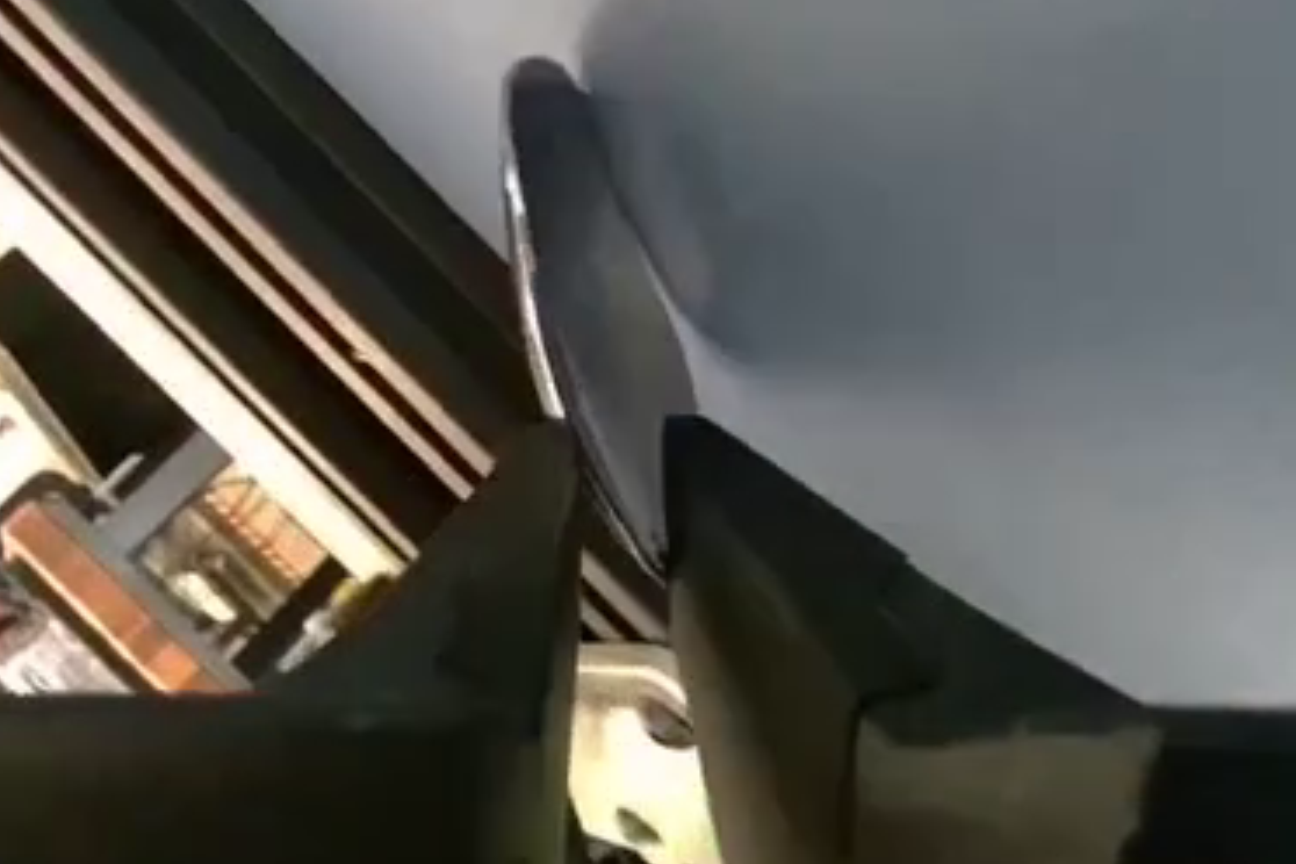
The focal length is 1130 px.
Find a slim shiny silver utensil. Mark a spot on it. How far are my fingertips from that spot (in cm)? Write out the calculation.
Where the fingertips would meet: pixel (613, 466), depth ≈ 11.0 cm
Slim shiny silver utensil: pixel (555, 276), depth ≈ 9.5 cm
Ahead = object depth − fingertip depth = 9.5 − 11.0 = -1.5 cm
Right of the fingertips ≈ -0.6 cm
Down from the fingertips ≈ -1.8 cm
Distance = √(ahead² + right² + down²) = √((-1.5)² + (-0.6)² + (-1.8)²) = 2.4 cm
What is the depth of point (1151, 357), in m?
0.084
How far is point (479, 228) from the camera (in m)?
0.136
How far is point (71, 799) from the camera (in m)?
0.035
